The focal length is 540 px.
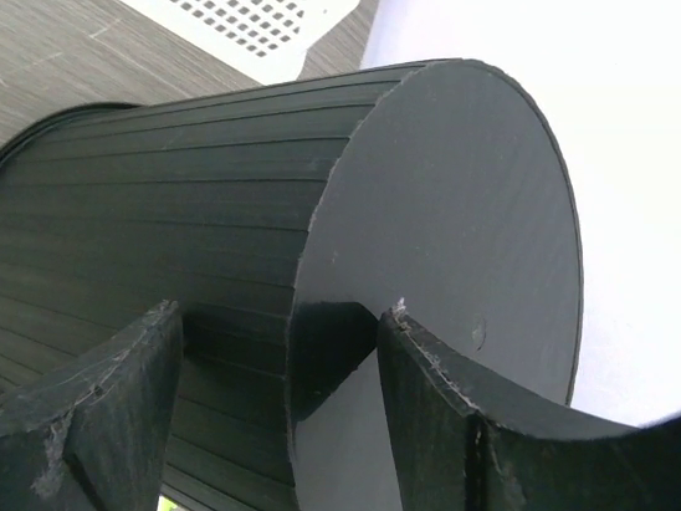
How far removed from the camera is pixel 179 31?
0.39 m

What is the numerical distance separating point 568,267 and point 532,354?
0.150 ft

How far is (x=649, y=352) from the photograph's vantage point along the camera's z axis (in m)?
0.34

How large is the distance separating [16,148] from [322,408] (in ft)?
0.85

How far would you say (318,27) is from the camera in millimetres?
398

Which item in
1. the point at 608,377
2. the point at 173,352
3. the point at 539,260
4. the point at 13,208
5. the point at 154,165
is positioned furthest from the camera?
the point at 608,377

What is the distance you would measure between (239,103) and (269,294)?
0.259ft

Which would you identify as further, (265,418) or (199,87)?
(199,87)

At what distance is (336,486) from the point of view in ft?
0.47

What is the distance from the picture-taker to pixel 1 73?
0.994 feet

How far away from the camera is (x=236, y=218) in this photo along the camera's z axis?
5.74 inches

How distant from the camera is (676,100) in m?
0.38

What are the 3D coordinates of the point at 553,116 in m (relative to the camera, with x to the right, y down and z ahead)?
(0.164, -0.108, 0.433)

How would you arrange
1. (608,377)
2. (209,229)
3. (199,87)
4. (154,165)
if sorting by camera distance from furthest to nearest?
(199,87) > (608,377) > (154,165) > (209,229)

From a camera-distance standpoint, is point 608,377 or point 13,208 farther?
point 608,377

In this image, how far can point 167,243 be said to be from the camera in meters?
0.16

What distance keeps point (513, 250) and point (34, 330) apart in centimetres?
19.5

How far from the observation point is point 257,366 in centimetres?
13.1

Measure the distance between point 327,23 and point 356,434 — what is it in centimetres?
33.2

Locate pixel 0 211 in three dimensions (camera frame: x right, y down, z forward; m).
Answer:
(-0.181, -0.023, 0.268)

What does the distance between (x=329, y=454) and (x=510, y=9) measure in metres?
0.47

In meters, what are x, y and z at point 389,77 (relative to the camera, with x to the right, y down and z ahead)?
(0.013, -0.050, 0.152)

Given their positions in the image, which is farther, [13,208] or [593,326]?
[593,326]
